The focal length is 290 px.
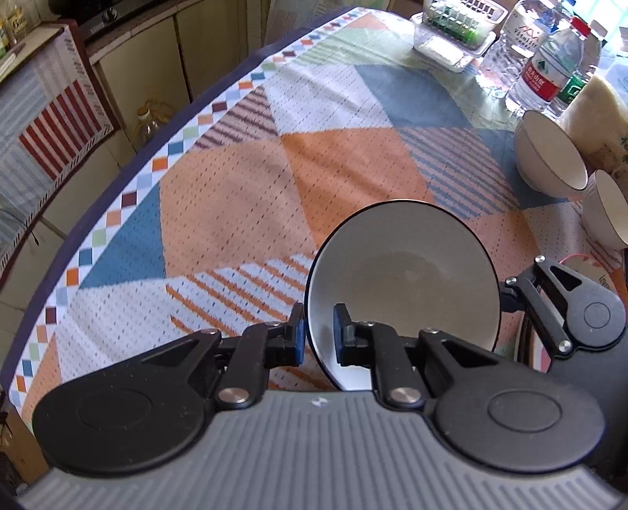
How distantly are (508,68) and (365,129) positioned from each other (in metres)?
0.273

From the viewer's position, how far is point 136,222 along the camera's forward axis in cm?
22.5

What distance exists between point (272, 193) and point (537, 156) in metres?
0.280

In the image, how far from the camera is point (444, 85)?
35.1 centimetres

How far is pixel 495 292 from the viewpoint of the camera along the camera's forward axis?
0.492 ft

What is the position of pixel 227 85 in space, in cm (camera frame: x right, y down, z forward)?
(-10.6, -18.7, 30.1)

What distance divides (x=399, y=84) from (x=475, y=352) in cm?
35.8

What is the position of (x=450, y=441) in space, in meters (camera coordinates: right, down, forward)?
(0.027, 0.040, 0.044)

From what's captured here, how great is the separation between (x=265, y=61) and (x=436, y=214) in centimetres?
30.4

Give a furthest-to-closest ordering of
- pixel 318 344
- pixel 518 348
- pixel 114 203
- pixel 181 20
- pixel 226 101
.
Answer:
pixel 181 20
pixel 226 101
pixel 114 203
pixel 518 348
pixel 318 344

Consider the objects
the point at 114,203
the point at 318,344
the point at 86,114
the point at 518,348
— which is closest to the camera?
the point at 318,344

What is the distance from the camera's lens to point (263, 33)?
981 mm

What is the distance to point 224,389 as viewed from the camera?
63 millimetres

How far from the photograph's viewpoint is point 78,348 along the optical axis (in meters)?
0.175

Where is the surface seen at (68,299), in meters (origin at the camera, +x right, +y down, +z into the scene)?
(-0.223, 0.051, 0.189)

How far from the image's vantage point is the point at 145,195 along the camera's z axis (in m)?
0.235

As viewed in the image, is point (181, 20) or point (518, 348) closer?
point (518, 348)

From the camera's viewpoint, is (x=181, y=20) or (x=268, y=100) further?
(x=181, y=20)

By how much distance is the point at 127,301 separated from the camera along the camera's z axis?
19.9 cm

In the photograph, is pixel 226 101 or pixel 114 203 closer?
pixel 114 203

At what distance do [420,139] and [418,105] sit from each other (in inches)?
2.44

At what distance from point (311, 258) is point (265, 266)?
0.037m

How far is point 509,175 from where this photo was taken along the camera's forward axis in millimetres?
297
